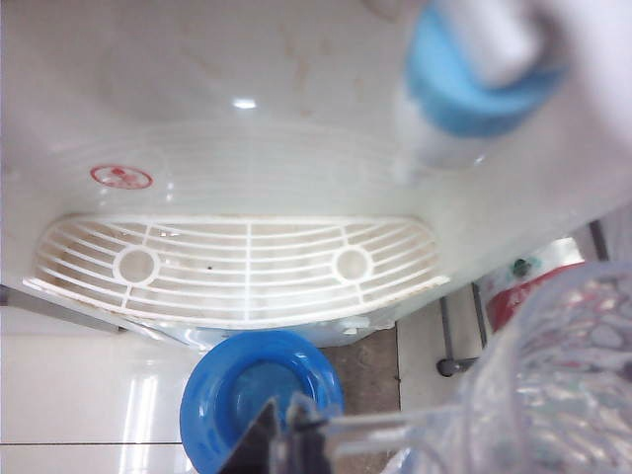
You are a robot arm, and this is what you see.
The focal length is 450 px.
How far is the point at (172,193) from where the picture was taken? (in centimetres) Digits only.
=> 22.6
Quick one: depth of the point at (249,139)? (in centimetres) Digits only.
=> 17.8
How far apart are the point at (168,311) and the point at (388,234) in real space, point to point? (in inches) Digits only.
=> 5.2
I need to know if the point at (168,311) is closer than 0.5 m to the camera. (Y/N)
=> Y
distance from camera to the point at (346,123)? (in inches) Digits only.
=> 6.6
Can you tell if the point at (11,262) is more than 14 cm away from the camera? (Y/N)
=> Y
